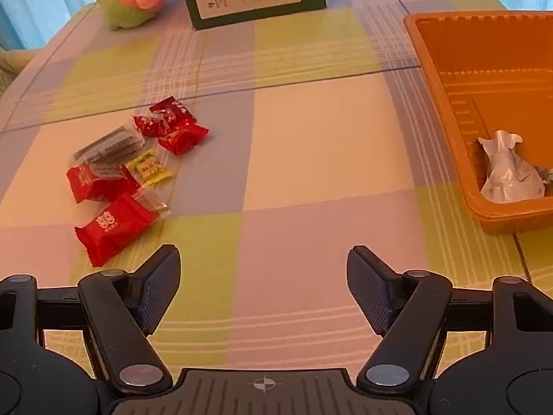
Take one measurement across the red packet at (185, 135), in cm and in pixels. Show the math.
Actual span ≈ 4.4 cm
Edge pixels: (165, 148), (201, 126)
Span in the image = √((201 − 165)² + (148 − 126)²) = 42 px
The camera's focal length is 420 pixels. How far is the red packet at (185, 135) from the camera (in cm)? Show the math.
Distance = focal length × actual span / span in the image = 420 × 4.4 / 42 = 44.0 cm
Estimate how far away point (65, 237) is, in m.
0.368
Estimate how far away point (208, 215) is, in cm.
35.9
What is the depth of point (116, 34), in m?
0.680
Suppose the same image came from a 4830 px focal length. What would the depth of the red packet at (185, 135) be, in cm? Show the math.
Distance = focal length × actual span / span in the image = 4830 × 4.4 / 42 = 506.0 cm
